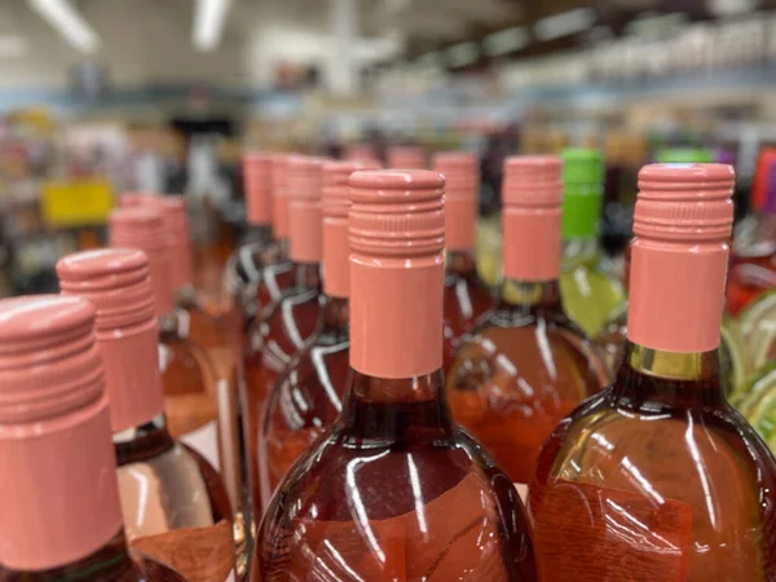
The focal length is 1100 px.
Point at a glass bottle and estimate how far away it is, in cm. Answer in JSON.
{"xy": [395, 427], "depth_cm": 35.2}
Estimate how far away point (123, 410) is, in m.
0.358
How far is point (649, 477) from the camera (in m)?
0.366
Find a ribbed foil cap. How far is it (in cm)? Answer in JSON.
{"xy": [396, 273], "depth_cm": 32.3}
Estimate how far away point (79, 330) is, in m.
0.280
